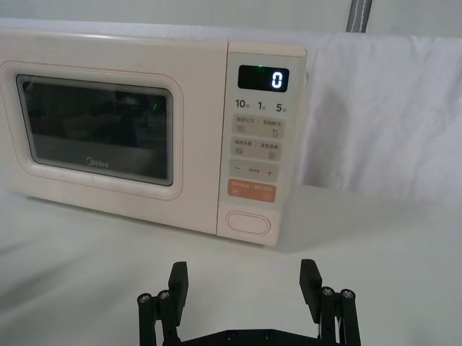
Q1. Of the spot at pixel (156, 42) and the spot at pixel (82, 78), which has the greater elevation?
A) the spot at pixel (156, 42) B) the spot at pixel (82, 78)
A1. A

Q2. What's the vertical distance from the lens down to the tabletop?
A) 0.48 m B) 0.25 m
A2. B

